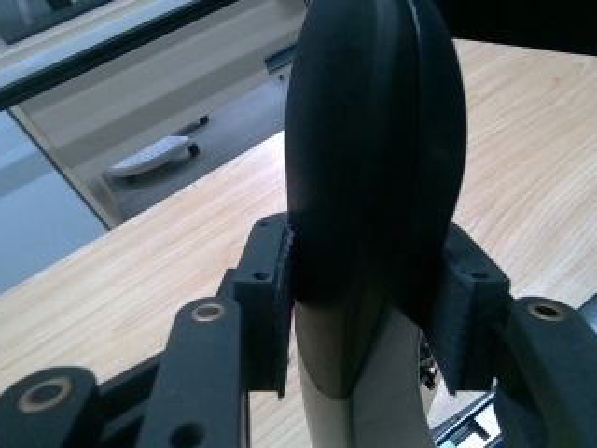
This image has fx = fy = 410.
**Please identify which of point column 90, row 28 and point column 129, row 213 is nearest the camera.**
point column 90, row 28

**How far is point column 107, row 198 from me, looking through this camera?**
around 1.69 meters

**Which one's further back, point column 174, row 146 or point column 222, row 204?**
point column 174, row 146

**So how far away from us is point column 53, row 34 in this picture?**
around 1.25 meters

